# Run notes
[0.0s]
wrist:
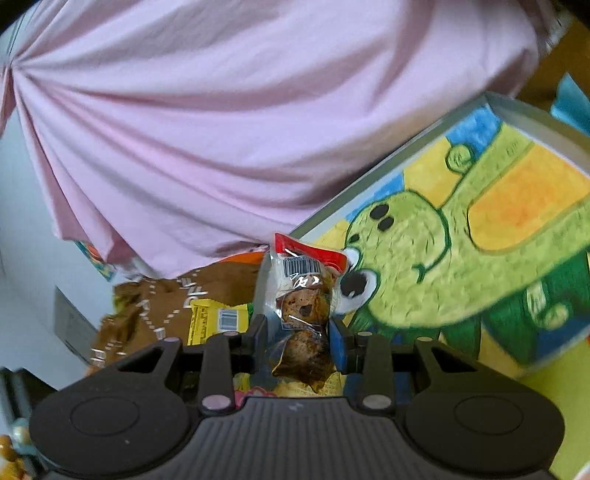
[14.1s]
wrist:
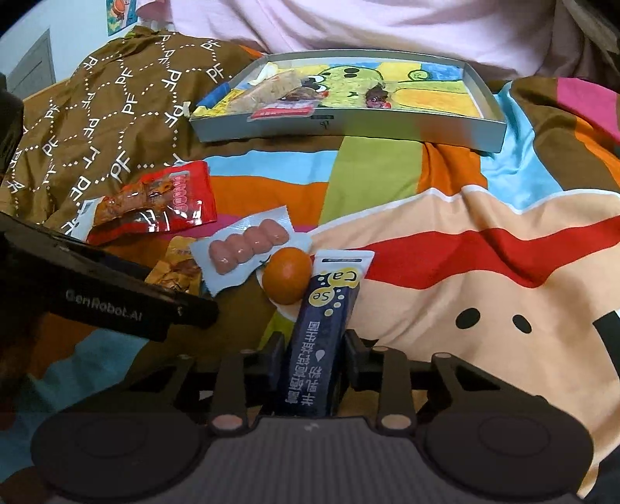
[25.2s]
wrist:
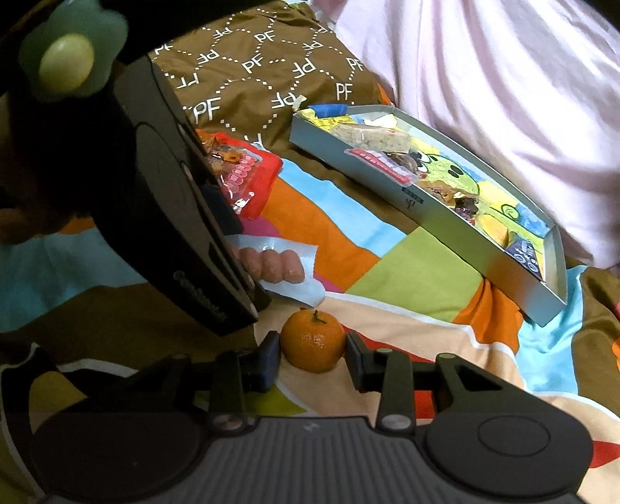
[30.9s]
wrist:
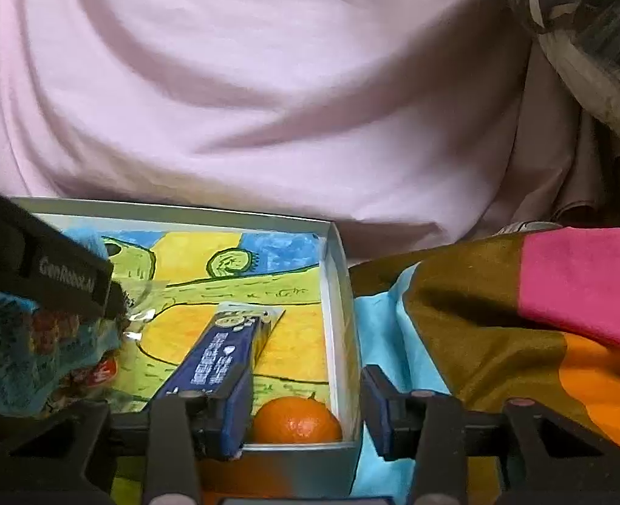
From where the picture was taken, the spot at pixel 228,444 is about 9 cm away.
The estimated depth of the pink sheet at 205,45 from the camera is 39 cm.
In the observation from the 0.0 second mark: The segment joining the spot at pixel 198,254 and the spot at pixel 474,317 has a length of 40 cm.
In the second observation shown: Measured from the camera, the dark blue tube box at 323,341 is 13 cm away.
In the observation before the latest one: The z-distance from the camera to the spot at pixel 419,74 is 41 cm.
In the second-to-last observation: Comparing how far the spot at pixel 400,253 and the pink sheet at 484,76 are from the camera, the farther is the pink sheet at 484,76.
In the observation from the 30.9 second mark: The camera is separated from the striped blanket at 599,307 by 19 cm.
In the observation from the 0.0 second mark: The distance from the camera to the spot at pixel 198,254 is 43 cm.
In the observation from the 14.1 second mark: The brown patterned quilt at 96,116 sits 29 cm from the camera.
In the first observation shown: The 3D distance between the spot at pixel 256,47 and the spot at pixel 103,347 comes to 50 cm.
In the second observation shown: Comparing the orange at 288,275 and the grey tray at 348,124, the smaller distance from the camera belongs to the orange.
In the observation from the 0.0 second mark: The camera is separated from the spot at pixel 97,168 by 38 cm.
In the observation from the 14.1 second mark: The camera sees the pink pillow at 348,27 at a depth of 34 cm.
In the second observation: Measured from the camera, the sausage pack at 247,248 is 22 cm away.
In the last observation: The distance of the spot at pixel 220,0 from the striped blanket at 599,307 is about 42 cm.
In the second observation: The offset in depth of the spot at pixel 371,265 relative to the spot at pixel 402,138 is -4 cm.
